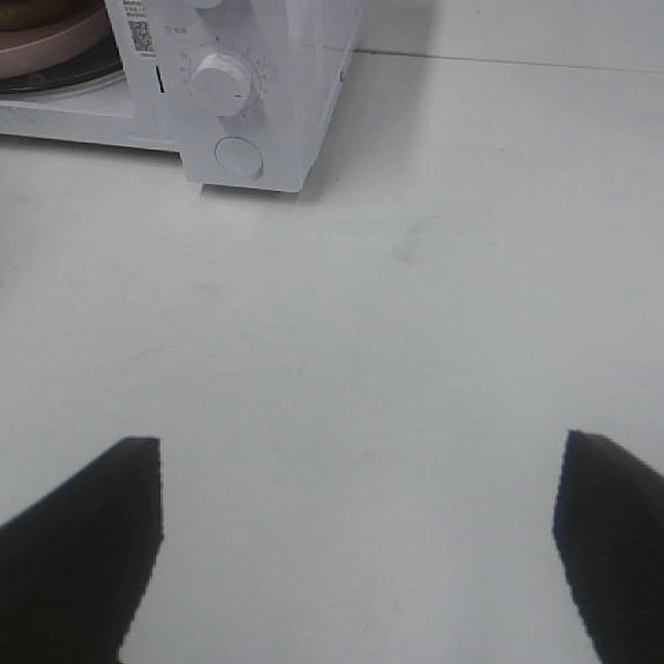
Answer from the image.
- Which side would I find the microwave near (228, 83) on relative to my fingers, left or right?
- Left.
- What depth does the camera see the microwave near (228, 83) at?
- 17.7 inches.
- Up-down offset from the TCP line to the microwave near (228, 83), per the wrist camera?
- 1.8 inches up.
